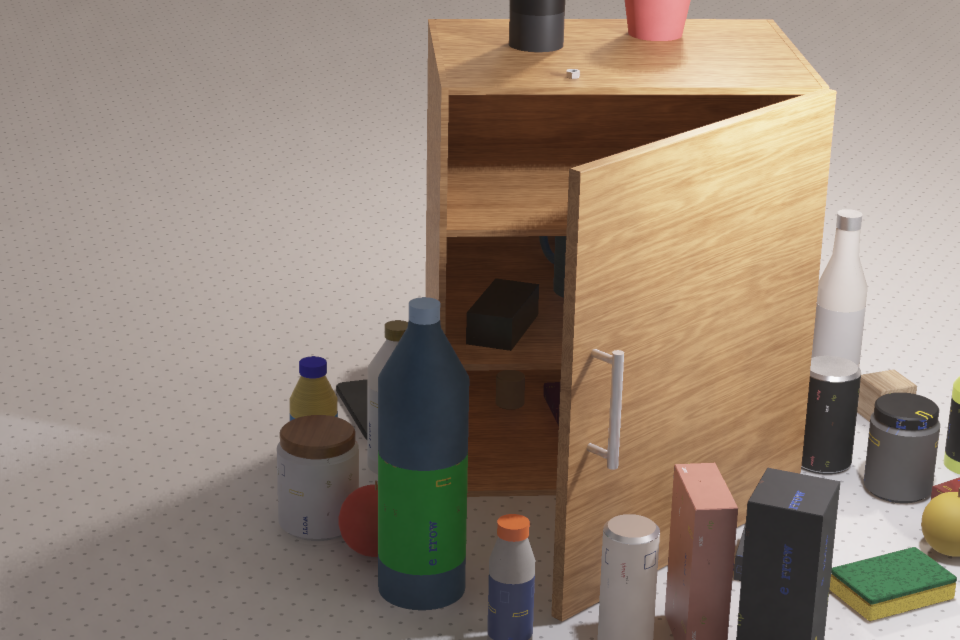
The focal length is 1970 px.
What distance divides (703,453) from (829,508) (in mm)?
259

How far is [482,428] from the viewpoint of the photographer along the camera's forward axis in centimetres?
230.9

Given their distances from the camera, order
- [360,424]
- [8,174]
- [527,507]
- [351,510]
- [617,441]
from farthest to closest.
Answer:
1. [8,174]
2. [360,424]
3. [527,507]
4. [351,510]
5. [617,441]

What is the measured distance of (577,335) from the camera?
1.812m

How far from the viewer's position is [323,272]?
9.109 feet

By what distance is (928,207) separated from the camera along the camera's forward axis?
121.33 inches

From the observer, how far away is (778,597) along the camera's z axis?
5.904 ft

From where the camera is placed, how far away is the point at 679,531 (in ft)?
6.132

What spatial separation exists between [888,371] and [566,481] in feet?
2.174

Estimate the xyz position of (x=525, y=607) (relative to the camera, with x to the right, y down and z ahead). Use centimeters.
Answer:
(4.3, 27.1, 185.5)

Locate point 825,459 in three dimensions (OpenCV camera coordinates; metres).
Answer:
(0.391, 0.158, 2.223)

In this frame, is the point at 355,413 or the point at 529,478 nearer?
the point at 529,478

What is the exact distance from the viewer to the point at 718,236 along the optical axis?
6.324 ft

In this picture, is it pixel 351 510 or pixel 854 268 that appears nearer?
pixel 351 510

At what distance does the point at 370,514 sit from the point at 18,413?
558 millimetres

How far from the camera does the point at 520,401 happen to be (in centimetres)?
235.8

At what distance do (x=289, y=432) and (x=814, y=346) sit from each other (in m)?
0.717
